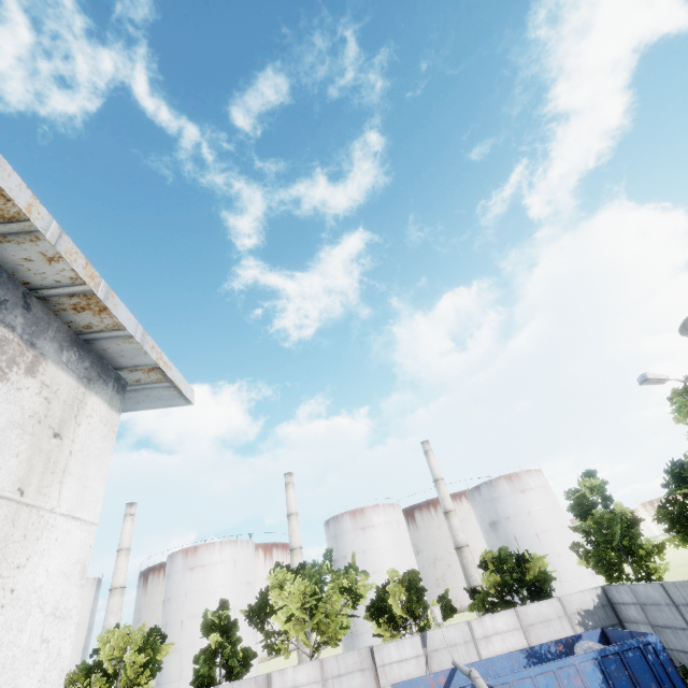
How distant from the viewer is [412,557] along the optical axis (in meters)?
51.4

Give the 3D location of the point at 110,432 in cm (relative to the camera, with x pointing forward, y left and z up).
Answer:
(297, 202, -77)

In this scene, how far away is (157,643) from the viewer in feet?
82.2

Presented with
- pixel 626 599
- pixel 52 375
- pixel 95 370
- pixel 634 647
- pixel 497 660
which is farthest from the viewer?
pixel 626 599

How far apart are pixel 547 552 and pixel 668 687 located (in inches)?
1572

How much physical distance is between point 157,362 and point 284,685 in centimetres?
2571

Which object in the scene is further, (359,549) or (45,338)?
(359,549)

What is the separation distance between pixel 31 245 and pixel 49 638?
7.78 ft

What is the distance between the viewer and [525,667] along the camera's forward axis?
17.7 m

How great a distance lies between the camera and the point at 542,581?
24688 mm

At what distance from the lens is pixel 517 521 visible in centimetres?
5084

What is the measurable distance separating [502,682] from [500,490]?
145ft

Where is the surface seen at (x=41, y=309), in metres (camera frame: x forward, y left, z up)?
(2.47, 2.18, 0.25)

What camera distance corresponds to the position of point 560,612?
69.3 feet

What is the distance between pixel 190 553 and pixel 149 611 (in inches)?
1877

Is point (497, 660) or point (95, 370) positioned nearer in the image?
point (95, 370)

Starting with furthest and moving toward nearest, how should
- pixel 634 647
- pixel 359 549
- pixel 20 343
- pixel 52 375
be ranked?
pixel 359 549
pixel 634 647
pixel 52 375
pixel 20 343

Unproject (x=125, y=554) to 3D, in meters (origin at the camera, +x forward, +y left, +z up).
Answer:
(50.50, 32.11, -30.85)

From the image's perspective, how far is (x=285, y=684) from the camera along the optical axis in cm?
1988

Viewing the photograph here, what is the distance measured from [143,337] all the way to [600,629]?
2669 cm

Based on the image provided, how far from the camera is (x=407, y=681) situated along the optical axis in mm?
17641

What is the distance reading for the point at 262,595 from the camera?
2388 centimetres

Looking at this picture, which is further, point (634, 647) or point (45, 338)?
point (634, 647)
